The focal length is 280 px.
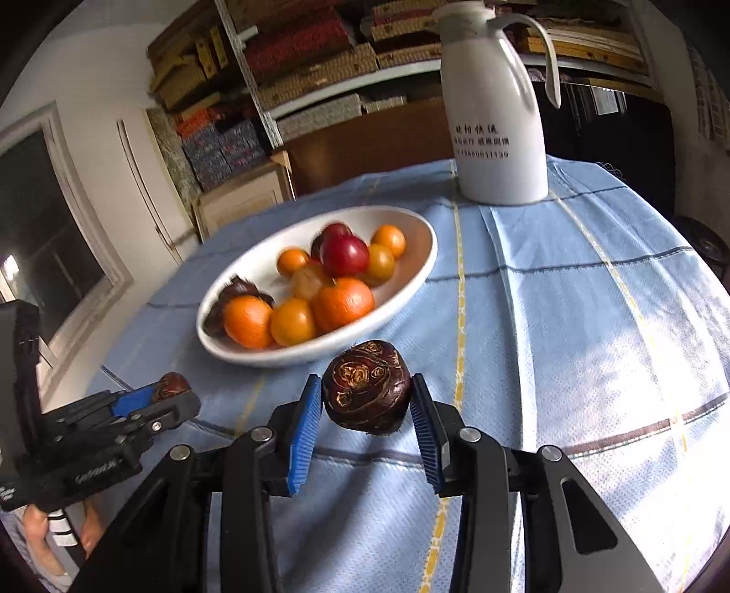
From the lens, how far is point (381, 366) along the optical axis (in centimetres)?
11.9

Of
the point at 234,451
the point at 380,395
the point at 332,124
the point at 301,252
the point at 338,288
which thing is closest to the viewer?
the point at 234,451

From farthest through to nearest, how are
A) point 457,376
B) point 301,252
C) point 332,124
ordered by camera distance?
point 332,124 > point 301,252 > point 457,376

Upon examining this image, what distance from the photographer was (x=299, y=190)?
47.11 inches

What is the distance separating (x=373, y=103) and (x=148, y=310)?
112.2cm

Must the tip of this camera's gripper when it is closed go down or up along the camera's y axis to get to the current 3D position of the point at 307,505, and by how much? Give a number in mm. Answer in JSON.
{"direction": "down", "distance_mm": 77}

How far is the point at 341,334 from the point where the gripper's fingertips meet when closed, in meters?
0.06

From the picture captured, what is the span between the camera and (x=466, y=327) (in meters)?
0.20

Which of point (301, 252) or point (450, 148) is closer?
point (301, 252)

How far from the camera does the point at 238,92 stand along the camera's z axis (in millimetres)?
1192

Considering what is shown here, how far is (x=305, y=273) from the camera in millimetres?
231

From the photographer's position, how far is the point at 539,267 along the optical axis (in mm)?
221

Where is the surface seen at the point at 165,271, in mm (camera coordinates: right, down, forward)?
(-1068, -210, 1201)

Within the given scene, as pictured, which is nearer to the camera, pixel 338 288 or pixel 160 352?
pixel 338 288

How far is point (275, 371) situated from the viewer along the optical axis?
224 millimetres

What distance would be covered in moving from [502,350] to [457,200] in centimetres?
27.8

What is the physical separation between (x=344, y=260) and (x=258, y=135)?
1345mm

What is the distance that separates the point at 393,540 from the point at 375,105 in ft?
4.26

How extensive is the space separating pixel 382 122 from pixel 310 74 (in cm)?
38.1

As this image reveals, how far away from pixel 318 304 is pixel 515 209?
289mm

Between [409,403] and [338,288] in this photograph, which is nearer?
[409,403]

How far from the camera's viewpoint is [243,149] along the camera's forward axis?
3.883 ft

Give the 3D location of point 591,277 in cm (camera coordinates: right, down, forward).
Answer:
(20.0, -3.0, 19.0)

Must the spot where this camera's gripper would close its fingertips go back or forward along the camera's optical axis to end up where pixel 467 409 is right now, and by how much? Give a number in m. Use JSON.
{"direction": "forward", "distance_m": 0.024}

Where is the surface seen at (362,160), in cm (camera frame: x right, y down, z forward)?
(-2.3, -63.8, 107.2)

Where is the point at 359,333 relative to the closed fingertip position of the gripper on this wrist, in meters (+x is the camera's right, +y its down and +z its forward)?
(-0.006, -0.022, 0.055)

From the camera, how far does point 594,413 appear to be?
4.57 inches
